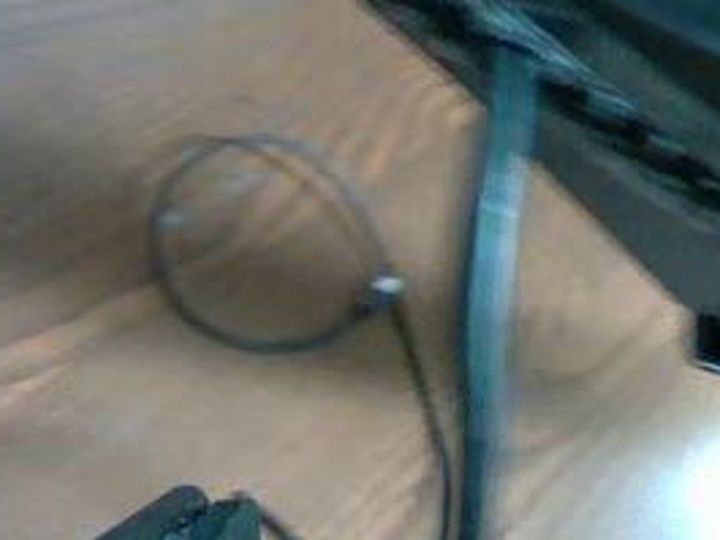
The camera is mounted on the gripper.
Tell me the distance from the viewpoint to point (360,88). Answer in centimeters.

Around 71.3 centimeters.

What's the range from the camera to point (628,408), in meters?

0.641 meters or so.

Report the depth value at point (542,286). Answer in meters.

0.674 meters.

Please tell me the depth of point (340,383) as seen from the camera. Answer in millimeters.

Somewhere near 547 millimeters.

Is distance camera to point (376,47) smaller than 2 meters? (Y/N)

Y.

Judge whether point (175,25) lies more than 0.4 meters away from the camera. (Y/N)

Y.

